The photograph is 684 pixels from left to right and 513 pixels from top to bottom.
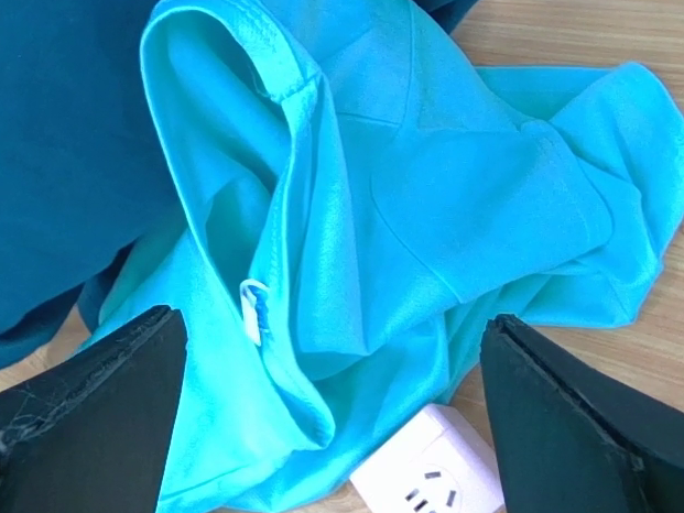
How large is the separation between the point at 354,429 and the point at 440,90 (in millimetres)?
182

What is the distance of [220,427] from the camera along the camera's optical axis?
382mm

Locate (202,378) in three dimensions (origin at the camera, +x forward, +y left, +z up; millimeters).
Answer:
(385, 76, -66)

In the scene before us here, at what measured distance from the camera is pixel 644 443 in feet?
0.260

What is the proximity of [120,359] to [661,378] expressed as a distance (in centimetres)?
33.5

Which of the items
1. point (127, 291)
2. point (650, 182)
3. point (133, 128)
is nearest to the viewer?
point (133, 128)

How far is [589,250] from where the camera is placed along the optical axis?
1.238ft

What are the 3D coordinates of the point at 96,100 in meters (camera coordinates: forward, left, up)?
(0.276, 0.097, 0.061)

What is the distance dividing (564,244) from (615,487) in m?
0.303

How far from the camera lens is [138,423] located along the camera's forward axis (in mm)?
118

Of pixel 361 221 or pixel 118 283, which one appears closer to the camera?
pixel 361 221

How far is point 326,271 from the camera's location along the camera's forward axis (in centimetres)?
29.9

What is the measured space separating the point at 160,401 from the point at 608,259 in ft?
0.980

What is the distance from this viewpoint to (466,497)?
0.339 metres

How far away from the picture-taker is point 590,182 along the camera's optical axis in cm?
39.0

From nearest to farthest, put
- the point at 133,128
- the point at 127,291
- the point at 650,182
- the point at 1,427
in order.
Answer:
the point at 1,427 < the point at 133,128 < the point at 650,182 < the point at 127,291

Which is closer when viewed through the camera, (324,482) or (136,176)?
(136,176)

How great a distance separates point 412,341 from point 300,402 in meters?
0.067

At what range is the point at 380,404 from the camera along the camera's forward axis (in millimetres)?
380

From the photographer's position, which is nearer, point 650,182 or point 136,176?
point 136,176

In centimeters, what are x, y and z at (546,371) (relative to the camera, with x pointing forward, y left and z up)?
(10.6, -3.0, -1.7)

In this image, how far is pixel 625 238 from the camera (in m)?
0.374

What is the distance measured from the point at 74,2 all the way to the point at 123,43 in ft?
0.090
